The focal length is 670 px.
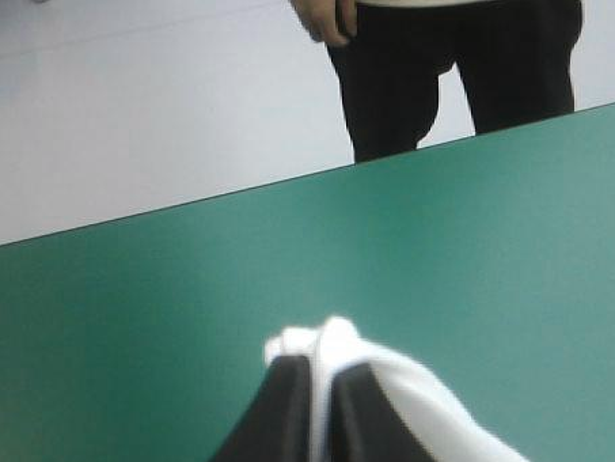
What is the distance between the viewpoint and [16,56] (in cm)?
235.7

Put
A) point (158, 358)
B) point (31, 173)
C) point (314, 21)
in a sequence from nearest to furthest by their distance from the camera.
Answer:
point (158, 358)
point (314, 21)
point (31, 173)

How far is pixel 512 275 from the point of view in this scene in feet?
1.720

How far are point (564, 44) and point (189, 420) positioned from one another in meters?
0.721

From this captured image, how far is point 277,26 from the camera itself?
237.1 cm

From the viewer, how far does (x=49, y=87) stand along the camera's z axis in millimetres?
2219

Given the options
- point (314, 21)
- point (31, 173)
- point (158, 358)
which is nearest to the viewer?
point (158, 358)

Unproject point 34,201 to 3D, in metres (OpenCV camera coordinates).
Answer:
(-0.749, -0.081, 1.870)

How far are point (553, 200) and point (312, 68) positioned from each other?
1.701 m

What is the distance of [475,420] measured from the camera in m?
0.444

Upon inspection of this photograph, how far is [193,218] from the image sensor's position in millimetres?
595

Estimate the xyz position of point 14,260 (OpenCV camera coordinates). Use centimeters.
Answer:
(-24.8, 2.5, 57.7)

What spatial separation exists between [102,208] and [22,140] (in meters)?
0.423

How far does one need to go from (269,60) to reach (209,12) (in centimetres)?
40.0

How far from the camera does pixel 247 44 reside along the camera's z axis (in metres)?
2.312

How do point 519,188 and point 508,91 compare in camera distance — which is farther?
point 508,91

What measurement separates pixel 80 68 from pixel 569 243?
2.073 metres

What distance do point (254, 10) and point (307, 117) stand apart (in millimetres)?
653

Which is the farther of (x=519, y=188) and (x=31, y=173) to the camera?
(x=31, y=173)

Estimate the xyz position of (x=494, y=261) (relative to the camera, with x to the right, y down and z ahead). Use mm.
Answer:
(150, 24, 535)

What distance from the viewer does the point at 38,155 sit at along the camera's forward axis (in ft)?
6.559

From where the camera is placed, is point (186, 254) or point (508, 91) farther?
point (508, 91)

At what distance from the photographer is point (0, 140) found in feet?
6.741
